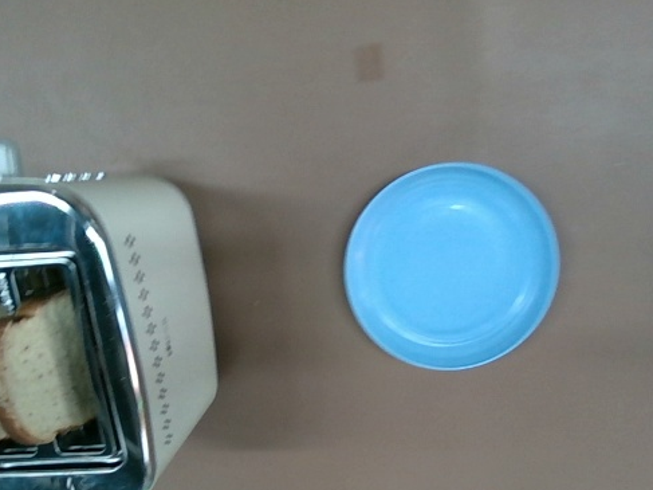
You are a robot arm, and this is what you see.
> If this photo were rotated 180 degrees, which side would the toaster be on, right or left?
right
> Which half of the photo would you search to find the toaster, left or right?
left
> If one arm comes in from the left edge of the photo and another from the right, which arm is farther from the blue plate near <452, 259>, left or right?
left
> If the blue plate near <452, 259> were shoved to the left across the picture, would it head toward the middle or the edge?
the middle
